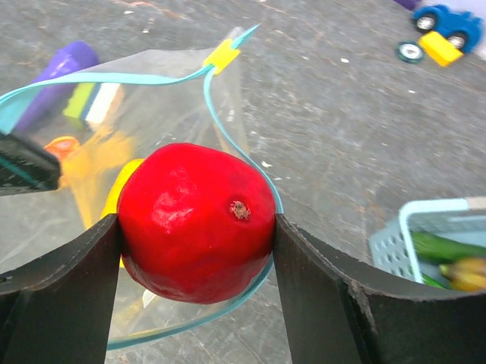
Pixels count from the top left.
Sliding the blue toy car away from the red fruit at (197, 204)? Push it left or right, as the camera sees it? right
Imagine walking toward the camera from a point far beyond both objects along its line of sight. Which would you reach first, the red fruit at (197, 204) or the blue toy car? the blue toy car
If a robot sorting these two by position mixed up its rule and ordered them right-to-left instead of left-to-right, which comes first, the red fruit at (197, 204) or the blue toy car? the blue toy car
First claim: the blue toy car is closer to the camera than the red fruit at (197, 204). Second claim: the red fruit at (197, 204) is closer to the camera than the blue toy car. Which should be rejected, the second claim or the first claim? the first claim
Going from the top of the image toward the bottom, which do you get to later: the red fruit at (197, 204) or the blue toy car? the red fruit
